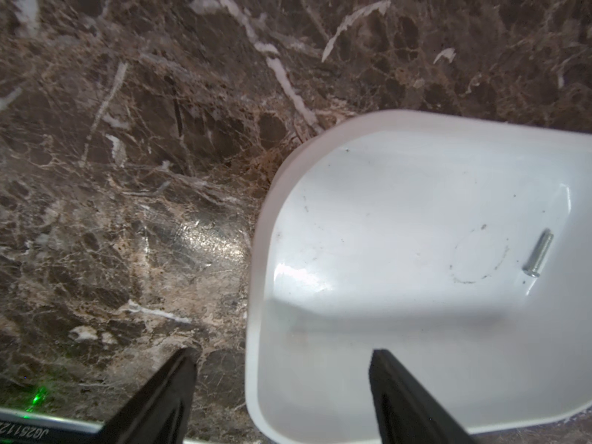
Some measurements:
Question: Give an estimate of the distance between the point at (530, 430) and the point at (408, 32).
A) 4 in B) 18 in C) 8 in
Answer: B

Question: What's the distance to the point at (408, 32) from the camera position?
A) 1 in B) 5 in C) 3 in
Answer: B

Question: the depth at the point at (208, 343)?
A) 7 in B) 2 in C) 4 in
Answer: A

Question: The point at (501, 264) nearer to the lens than the point at (315, 123)?
A) No B) Yes
Answer: A

Question: Between the point at (530, 430) and the point at (80, 277), what's closest to the camera?
A) the point at (80, 277) B) the point at (530, 430)
Answer: A

Question: Between the point at (208, 343) and the point at (421, 52), how far is it?
A) 12 in B) 17 in C) 9 in
Answer: C

